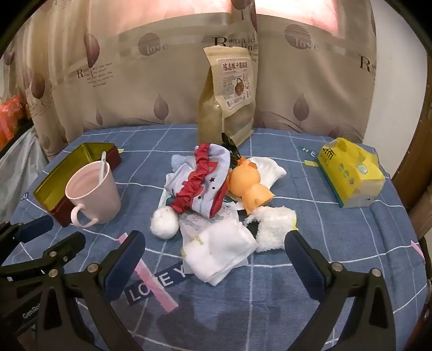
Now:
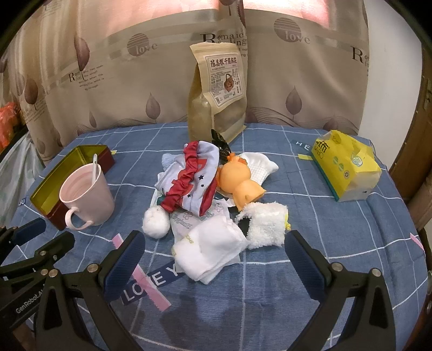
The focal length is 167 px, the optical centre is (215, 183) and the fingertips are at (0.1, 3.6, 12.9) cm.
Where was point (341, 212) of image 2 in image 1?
[344, 217]
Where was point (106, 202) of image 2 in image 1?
[112, 200]
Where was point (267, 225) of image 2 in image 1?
[275, 229]
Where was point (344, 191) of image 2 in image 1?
[349, 198]
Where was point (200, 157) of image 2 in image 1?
[211, 159]
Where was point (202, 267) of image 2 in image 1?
[211, 269]
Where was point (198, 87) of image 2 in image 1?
[209, 90]
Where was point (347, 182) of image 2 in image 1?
[352, 189]
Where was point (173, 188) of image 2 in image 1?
[184, 190]
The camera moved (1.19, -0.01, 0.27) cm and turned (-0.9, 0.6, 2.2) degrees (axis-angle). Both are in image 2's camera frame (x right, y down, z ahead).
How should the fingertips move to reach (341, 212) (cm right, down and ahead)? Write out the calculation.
In image 1: (344, 217)
Lens distortion: too large to triangulate
Depth by eye ≈ 23.8 cm
Right of the camera ≈ 23.1 cm
Down from the camera ≈ 5.3 cm
From the fingertips = (right, down, depth) − fingertips = (23.1, 5.3, 23.8) − (0.1, 3.6, 12.9) = (23.0, 1.7, 10.9) cm
Would the fingertips close on that exact spot? no
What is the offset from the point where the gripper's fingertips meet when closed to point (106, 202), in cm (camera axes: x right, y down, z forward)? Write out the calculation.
In image 1: (112, 200)
Lens distortion: too large to triangulate
Depth by eye ≈ 24.0 cm
Right of the camera ≈ -18.6 cm
Down from the camera ≈ 3.2 cm
From the fingertips = (right, down, depth) − fingertips = (-18.6, 3.2, 24.0) − (0.1, 3.6, 12.9) = (-18.7, -0.4, 11.1) cm
Would the fingertips close on that exact spot? no
